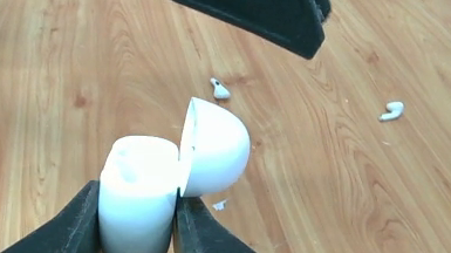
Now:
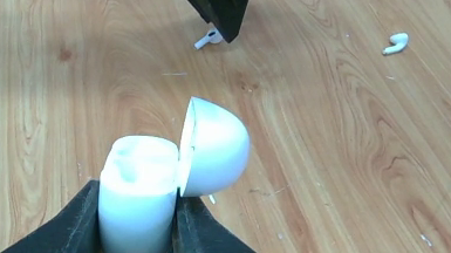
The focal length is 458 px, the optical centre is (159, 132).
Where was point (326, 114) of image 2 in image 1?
[324, 174]
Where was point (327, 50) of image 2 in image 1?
[327, 113]
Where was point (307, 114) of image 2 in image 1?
[306, 173]
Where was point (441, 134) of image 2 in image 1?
[432, 200]
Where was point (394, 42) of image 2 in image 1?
[390, 110]
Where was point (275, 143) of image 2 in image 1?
[275, 199]
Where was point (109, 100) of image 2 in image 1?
hidden
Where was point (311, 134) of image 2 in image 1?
[309, 192]
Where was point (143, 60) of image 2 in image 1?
[154, 111]
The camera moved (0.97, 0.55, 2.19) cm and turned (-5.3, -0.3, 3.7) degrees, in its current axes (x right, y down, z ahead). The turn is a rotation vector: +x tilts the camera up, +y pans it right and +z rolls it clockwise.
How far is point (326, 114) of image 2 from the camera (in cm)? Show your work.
Match in image 1: (324, 174)
Lens distortion: small
Corrected for the turn = (324, 174) rotated by (5.3, 0.3, -3.7) degrees = (327, 121)
Disparity in y = 121 - 114 = 7 px, too small to triangulate
Estimated depth ≈ 39.0 cm
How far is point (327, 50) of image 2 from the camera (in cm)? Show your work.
Match in image 1: (327, 113)
Lens distortion: small
Corrected for the turn = (327, 113) rotated by (5.3, 0.3, -3.7) degrees = (328, 59)
Disparity in y = 59 - 50 = 9 px, too small to triangulate
Estimated depth ≈ 44.2 cm
